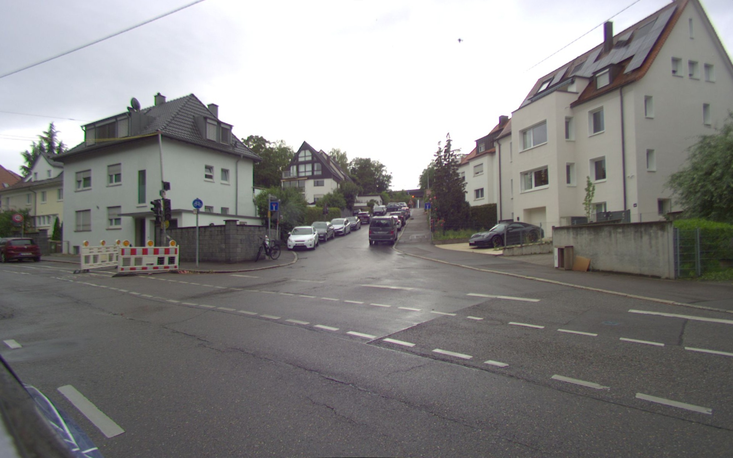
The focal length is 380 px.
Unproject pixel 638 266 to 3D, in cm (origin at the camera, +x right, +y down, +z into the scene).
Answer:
(802, 110, 1101)

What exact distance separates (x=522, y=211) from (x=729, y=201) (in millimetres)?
16331

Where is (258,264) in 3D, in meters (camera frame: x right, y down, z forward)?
(-4.71, 1.65, 17.51)

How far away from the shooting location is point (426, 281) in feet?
36.1

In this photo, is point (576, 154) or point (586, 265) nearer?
point (586, 265)

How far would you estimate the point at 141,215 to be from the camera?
23.4 meters

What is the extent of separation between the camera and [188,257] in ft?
62.5

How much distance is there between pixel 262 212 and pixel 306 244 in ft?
15.8

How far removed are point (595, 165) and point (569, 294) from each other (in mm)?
19842

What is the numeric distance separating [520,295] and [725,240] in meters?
7.10

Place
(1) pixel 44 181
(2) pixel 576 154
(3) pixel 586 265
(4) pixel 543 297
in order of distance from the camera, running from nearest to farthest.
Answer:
1. (4) pixel 543 297
2. (3) pixel 586 265
3. (2) pixel 576 154
4. (1) pixel 44 181

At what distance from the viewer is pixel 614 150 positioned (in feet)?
74.2

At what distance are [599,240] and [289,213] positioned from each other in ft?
65.1

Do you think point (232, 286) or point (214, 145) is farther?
point (214, 145)

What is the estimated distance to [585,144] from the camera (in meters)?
24.5

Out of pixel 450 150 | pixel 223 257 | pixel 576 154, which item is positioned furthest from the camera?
pixel 450 150

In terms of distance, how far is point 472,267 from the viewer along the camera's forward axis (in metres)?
14.3

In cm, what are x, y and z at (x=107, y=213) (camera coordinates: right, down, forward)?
(-1810, -102, 2722)

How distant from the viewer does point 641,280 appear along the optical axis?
1083 centimetres

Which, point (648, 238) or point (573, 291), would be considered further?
point (648, 238)

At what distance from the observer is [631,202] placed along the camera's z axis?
21590 mm

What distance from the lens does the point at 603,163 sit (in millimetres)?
26187

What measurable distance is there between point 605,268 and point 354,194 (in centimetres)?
4350
